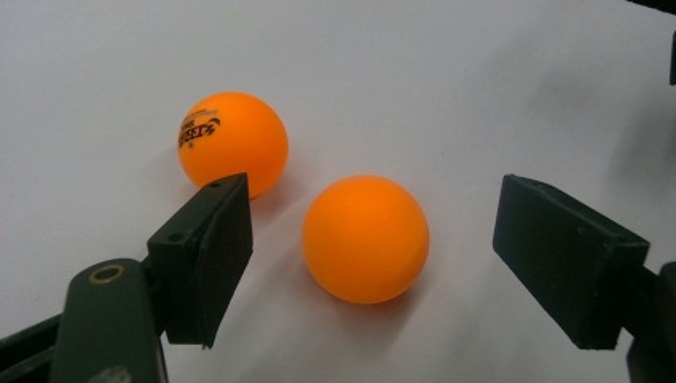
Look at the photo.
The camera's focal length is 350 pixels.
1. Tell me the width of the ball near (364, 225) in the real world. Reply in plain English.
I'd put it at 1.5 in.
2. depth from camera for the ball near (364, 225)
Reply in plain English.
It's 3.8 in away.
